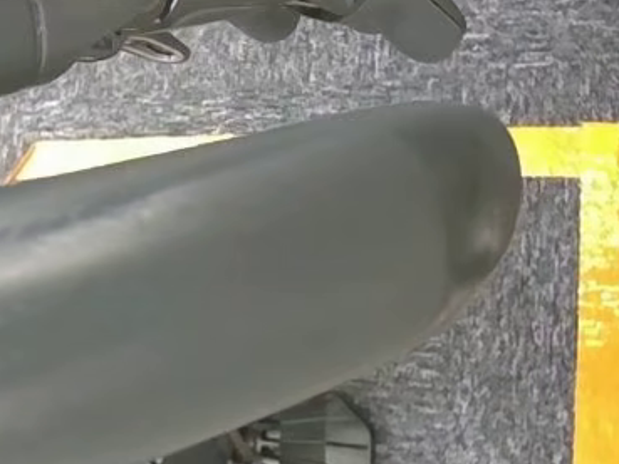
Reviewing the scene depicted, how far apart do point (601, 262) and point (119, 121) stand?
1.590 ft

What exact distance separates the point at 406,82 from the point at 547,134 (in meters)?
0.139

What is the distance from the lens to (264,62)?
72.5cm

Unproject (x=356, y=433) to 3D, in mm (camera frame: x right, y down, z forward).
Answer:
(39, 173, 623)

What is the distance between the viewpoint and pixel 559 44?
624mm

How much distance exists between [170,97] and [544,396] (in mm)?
457

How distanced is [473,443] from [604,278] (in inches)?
6.73

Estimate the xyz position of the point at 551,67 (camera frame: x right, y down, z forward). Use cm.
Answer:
(20.4, -13.9, 62.4)

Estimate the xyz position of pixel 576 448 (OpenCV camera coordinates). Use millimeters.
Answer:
(211, 172, 585)

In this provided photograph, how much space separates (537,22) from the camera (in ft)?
2.069

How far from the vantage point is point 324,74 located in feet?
2.329

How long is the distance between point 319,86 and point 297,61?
0.035 m

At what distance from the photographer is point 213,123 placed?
732mm

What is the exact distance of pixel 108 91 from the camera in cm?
75.7

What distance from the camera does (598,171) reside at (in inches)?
23.70

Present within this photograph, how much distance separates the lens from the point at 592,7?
620mm

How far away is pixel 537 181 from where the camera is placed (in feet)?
2.017
